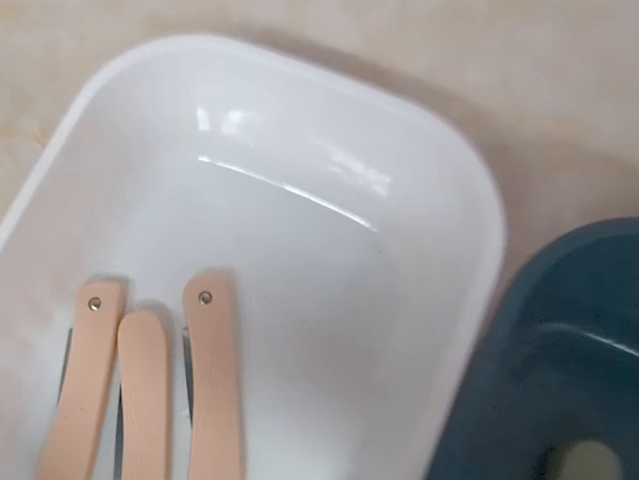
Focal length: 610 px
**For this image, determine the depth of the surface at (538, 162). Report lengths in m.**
0.328m.

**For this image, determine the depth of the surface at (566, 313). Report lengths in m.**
0.280m.

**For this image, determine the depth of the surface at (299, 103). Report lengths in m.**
0.261m.

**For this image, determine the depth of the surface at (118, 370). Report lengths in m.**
0.252m.

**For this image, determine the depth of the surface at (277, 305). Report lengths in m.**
0.276m.

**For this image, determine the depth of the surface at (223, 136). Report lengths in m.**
0.285m.

